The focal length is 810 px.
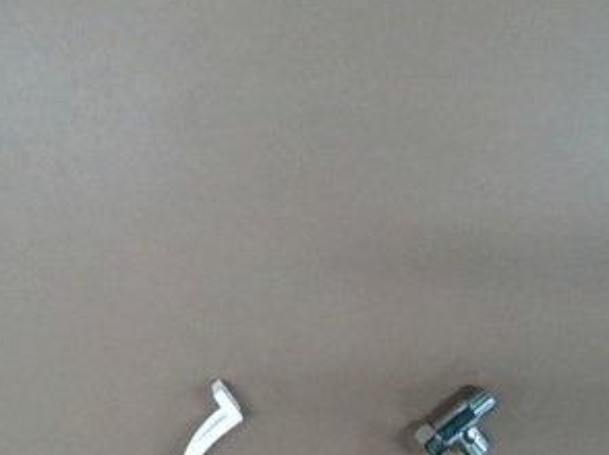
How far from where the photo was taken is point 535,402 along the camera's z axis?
56.5 cm

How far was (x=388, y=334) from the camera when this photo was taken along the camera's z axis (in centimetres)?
55.3

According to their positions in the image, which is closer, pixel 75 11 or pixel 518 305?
pixel 75 11

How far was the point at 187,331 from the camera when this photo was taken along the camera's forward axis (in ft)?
1.778

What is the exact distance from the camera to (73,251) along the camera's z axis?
53.2 cm

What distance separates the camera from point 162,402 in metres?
0.544

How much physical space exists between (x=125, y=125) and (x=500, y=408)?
1.055 ft

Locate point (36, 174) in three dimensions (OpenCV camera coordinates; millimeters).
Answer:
(-176, -34, 526)

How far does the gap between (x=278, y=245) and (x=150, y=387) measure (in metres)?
0.133

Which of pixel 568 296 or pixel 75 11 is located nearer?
pixel 75 11

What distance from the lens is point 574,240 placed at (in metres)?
0.558

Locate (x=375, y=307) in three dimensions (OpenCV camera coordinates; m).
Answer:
(0.048, 0.055, 0.551)

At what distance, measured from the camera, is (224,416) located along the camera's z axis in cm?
53.4

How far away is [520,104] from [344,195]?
0.421 feet

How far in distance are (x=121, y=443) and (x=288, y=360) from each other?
132mm

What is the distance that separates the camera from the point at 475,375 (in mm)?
560

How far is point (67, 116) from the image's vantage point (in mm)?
525

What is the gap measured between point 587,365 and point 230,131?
0.294 meters

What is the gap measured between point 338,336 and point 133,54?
22.8 cm

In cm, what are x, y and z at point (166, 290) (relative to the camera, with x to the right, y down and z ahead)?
(-9.3, 4.3, 53.9)
